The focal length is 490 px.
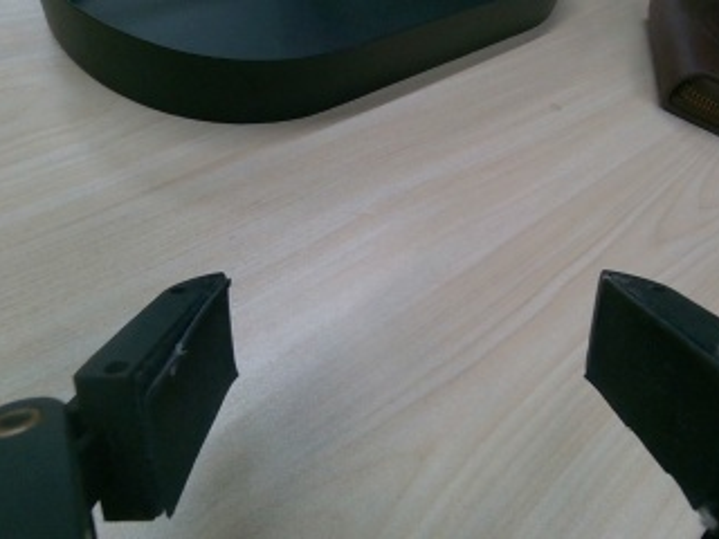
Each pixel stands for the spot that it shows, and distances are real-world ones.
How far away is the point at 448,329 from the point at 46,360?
0.393ft

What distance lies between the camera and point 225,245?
0.163m

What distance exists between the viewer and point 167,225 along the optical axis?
162 millimetres

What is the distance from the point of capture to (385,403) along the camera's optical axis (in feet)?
0.483

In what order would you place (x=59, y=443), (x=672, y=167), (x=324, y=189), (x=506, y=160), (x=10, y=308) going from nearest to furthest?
(x=59, y=443) → (x=10, y=308) → (x=324, y=189) → (x=506, y=160) → (x=672, y=167)

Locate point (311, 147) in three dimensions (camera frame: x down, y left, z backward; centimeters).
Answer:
(-4.8, 1.9, -19.3)

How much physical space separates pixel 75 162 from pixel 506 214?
0.160m

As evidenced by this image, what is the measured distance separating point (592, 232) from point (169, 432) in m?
0.184

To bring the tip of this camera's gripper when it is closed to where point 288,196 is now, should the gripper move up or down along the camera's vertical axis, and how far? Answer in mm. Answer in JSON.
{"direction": "up", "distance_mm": 34}

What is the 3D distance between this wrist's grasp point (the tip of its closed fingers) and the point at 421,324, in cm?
5.2

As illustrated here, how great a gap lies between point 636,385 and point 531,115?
0.180m

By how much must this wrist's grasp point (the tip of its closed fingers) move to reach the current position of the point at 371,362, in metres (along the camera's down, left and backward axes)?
(0.022, 0.007, -0.039)

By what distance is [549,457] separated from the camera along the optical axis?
0.148 metres

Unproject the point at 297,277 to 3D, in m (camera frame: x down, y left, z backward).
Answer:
(0.003, 0.020, -0.163)

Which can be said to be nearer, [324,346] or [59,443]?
[59,443]

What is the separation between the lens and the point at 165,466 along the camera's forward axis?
2.76 inches

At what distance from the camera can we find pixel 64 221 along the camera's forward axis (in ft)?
0.510

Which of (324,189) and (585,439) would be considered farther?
(324,189)

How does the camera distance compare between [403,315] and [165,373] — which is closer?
[165,373]

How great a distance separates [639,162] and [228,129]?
19.0 centimetres

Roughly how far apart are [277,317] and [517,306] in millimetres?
85

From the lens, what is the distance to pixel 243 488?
0.128 meters

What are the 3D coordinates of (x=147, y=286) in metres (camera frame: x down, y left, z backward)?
(0.005, 0.065, -0.150)

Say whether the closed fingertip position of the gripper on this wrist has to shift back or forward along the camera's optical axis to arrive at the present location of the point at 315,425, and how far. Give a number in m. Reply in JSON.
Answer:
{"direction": "forward", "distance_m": 0.026}

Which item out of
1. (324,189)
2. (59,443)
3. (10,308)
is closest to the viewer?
(59,443)

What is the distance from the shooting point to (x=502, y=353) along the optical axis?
0.535 feet

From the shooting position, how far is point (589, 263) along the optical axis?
19.2cm
